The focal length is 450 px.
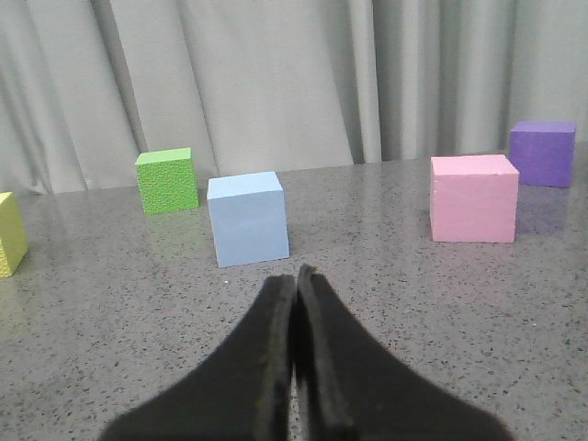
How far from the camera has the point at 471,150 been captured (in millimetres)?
657

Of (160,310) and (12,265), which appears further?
(12,265)

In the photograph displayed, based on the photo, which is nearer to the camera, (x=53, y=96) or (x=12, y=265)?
(x=12, y=265)

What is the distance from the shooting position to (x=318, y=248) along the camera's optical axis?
39.0 centimetres

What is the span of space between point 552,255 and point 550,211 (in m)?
0.10

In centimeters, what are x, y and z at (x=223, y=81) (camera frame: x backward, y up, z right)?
(-61.2, 16.1, -9.6)

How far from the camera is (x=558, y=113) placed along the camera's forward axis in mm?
649

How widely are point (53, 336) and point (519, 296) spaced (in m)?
0.30

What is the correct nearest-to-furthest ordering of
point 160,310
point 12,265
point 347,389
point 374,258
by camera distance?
point 347,389 → point 160,310 → point 374,258 → point 12,265

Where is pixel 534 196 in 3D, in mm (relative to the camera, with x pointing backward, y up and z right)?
(-464, 4, 245)

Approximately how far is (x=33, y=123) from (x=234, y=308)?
46.4 centimetres

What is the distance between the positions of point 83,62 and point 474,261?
52.1cm

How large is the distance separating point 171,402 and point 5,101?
66.5 cm

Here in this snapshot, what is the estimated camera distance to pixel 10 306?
0.34 m

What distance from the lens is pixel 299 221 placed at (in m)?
0.46

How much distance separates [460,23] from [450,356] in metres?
0.50

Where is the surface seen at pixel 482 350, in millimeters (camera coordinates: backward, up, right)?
(-248, -82, 103)

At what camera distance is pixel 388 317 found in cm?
28.4

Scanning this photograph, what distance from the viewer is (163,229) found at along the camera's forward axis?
0.47 m

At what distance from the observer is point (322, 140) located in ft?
2.11

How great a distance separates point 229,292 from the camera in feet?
1.09

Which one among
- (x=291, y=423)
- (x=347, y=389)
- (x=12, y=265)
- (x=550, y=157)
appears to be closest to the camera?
(x=347, y=389)

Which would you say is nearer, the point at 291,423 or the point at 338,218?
the point at 291,423
